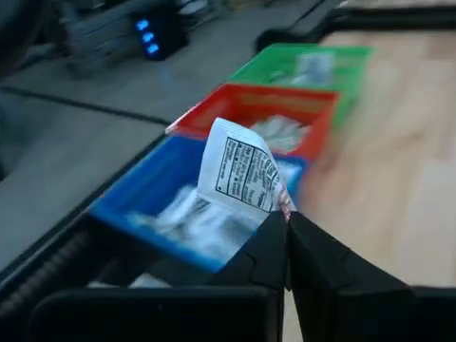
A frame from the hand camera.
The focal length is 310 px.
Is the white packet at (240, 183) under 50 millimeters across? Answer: yes
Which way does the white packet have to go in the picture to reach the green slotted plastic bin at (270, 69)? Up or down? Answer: up
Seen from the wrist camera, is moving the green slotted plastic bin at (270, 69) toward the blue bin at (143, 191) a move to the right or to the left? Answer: left
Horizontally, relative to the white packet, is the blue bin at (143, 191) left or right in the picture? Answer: left
